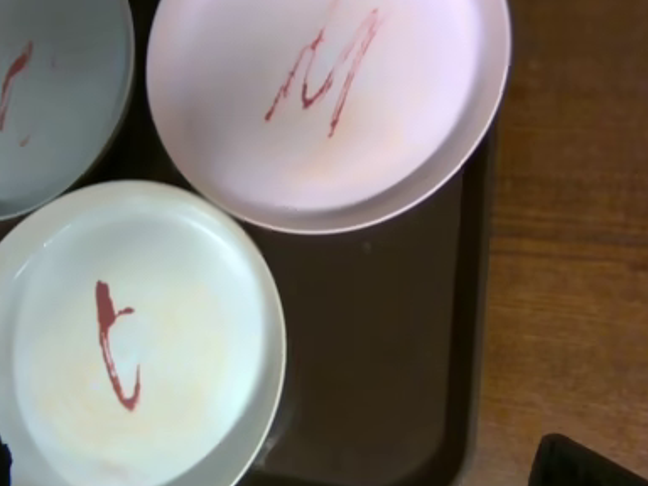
Fingers up or down in cam image for the pinkish plate at [326, 85]: up
distance camera to the whitish plate at [117, 363]: 30.1 cm
the pinkish plate at [326, 85] forward offset from the gripper tips along the gripper's axis: 24.0 cm
the pinkish plate at [326, 85] offset from gripper (L/R): 3.1 cm to the right
the whitish plate at [117, 363] horizontal offset from tool tip: 8.3 cm to the left
